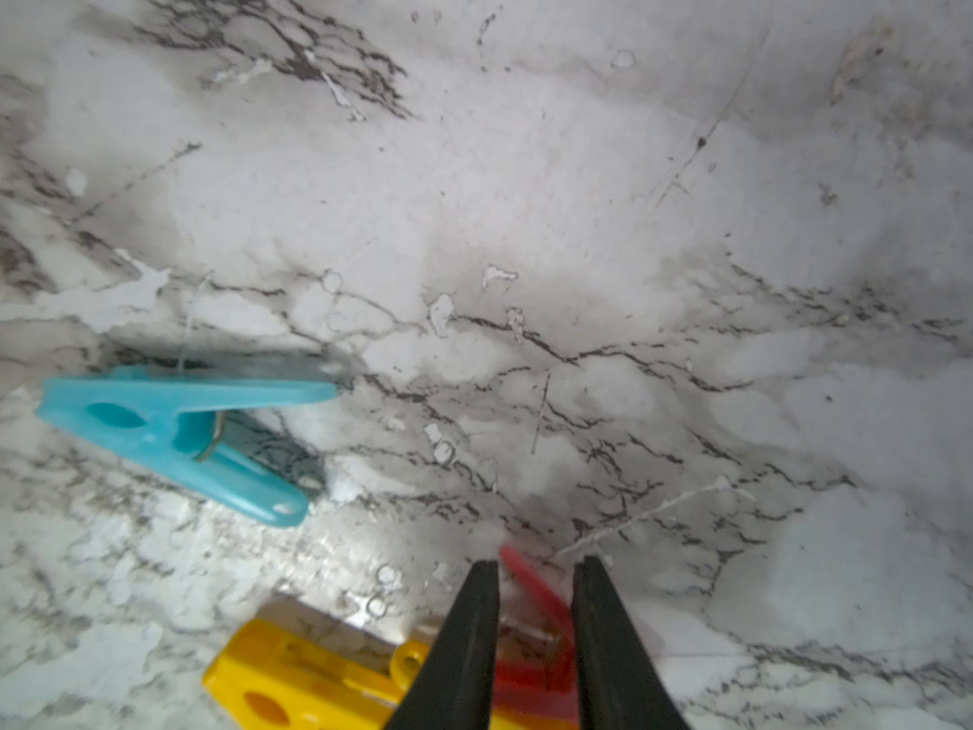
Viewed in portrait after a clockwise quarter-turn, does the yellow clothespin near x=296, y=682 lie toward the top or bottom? Top
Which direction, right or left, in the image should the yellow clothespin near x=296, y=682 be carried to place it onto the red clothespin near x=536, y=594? Right
